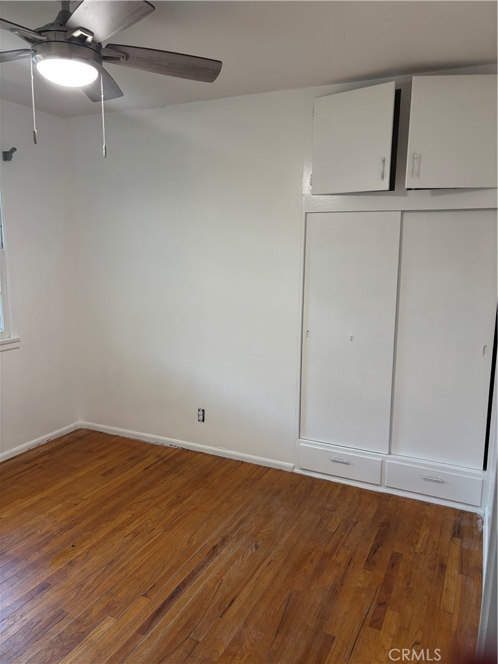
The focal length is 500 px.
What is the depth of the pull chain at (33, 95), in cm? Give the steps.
Edge pixels: (31, 55), (35, 145)
True span ≈ 30.4 cm
Span in the image = √((35 − 31)² + (145 − 55)²) = 90 px
Distance from the camera = focal length × true span / span in the image = 500 × 30.4 / 90 = 168.9 cm
